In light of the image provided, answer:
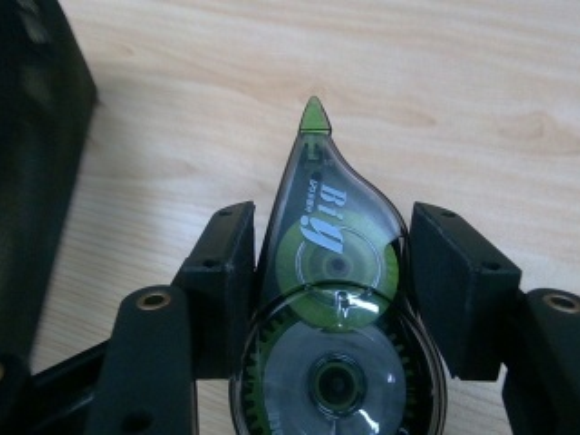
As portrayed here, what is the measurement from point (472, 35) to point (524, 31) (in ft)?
0.095

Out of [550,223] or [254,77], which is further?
[254,77]

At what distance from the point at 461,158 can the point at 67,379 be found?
0.533ft

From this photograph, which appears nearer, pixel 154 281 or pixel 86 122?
pixel 154 281

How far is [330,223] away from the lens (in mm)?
89

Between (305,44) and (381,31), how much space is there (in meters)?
0.043

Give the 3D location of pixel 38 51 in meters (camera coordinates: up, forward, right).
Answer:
(0.055, 0.130, -0.083)

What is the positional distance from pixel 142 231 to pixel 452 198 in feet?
0.415

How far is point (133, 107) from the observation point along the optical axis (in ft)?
0.632

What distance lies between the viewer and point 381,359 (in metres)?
0.077

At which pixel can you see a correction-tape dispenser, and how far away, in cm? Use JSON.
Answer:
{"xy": [330, 299], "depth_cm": 8.1}

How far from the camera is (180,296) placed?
6.7 centimetres

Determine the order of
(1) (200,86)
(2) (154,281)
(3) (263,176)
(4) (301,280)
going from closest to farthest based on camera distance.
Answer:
(4) (301,280) < (2) (154,281) < (3) (263,176) < (1) (200,86)

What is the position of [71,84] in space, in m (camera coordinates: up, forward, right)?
(0.054, 0.160, -0.089)

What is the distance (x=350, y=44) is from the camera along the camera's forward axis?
0.210 meters

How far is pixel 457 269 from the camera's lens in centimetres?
7.4

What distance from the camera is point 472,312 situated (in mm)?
70

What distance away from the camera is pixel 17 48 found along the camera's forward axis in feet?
0.381
